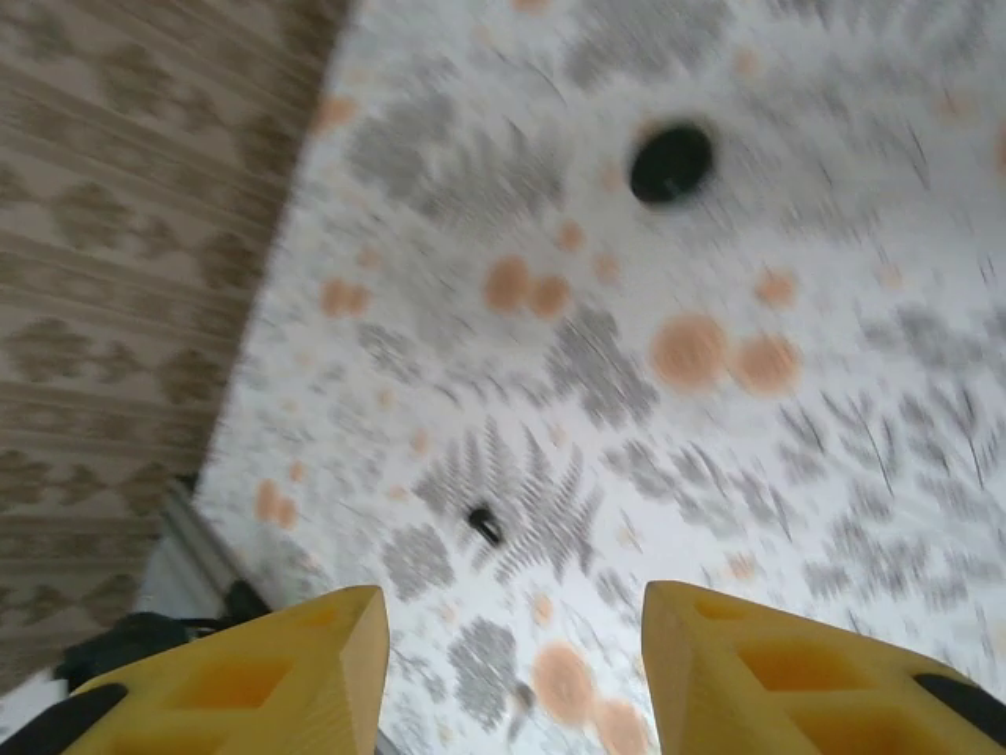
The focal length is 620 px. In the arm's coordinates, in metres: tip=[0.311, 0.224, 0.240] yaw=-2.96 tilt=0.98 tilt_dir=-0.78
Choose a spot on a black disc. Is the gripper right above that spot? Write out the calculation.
Black disc: at (671, 164)
Going straight down, the gripper lands at: (860, 581)
Offset right in the picture ~ -0.049 m
Offset up in the picture ~ 0.217 m
Picture right, in the arm's axes = (cos(yaw), sin(yaw)) = (cos(-2.96), sin(-2.96)) = (-0.984, -0.181)
Picture up, in the arm's axes = (-sin(yaw), cos(yaw)) = (0.181, -0.984)
Move = offset right * picture right + offset up * picture up = -0.049 * (-0.984, -0.181) + 0.217 * (0.181, -0.984) = (0.087, -0.205) m
New position = tip + move = (0.311, 0.224) + (0.087, -0.205) = (0.398, 0.019) m
Distance to move = sqrt(0.087**2 + (-0.205)**2) = 0.223 m
Lined up (within 0.02 m)? 0.223 >= 0.02, so no
